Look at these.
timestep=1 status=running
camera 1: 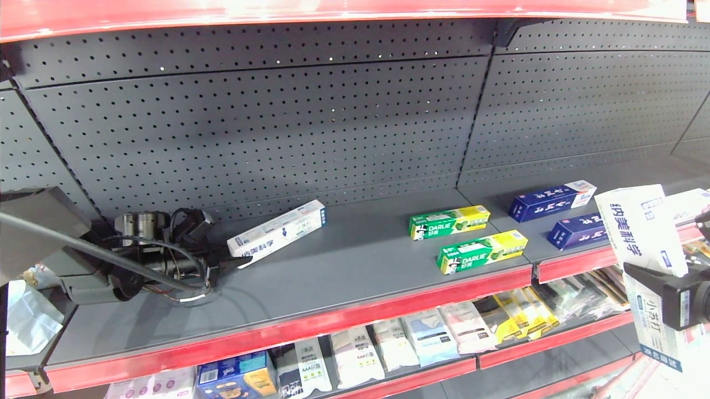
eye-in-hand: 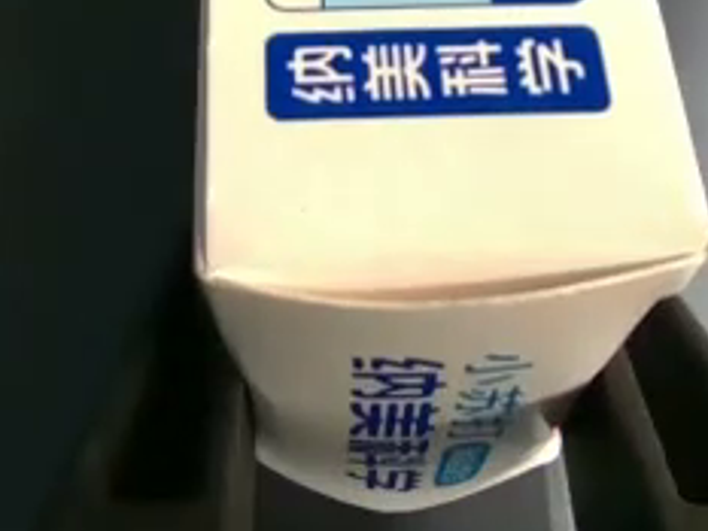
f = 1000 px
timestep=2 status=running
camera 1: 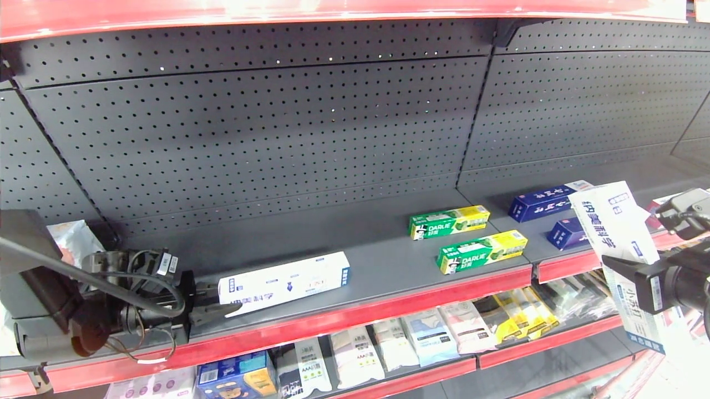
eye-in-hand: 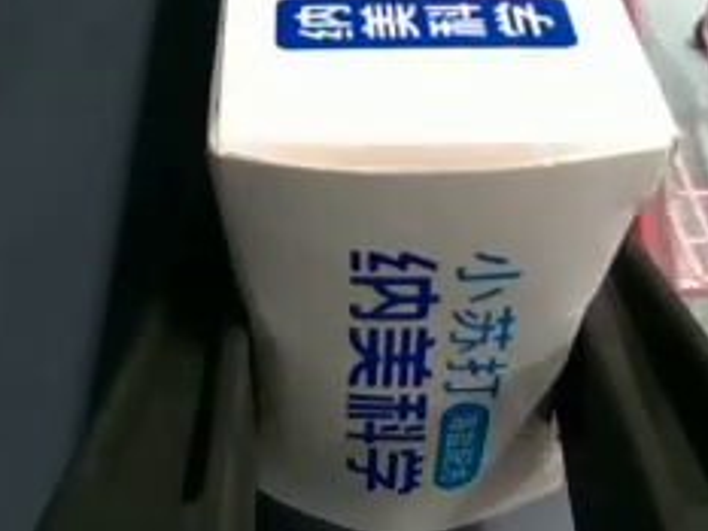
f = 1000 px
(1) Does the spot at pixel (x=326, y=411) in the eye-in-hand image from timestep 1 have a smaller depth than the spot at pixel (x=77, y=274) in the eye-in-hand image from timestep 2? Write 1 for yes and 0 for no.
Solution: 1
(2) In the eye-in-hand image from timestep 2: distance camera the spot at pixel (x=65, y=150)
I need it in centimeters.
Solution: 19.9
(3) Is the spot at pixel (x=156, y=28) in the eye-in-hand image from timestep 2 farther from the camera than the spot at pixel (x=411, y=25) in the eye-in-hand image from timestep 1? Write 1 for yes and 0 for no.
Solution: 1
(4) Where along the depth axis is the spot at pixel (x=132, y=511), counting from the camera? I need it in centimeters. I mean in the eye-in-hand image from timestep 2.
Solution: 7.8
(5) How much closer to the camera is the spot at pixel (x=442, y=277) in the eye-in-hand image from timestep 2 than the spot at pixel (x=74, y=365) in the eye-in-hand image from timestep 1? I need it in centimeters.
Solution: 5.0
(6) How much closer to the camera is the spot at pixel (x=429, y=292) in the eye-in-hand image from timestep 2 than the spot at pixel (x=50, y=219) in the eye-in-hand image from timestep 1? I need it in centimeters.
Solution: 5.9
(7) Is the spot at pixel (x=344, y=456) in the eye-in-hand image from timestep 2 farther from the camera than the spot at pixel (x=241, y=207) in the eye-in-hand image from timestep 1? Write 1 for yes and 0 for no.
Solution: 1
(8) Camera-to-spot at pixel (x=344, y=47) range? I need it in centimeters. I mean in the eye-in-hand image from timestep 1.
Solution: 8.3
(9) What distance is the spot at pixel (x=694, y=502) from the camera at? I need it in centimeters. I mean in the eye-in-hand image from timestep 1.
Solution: 8.4
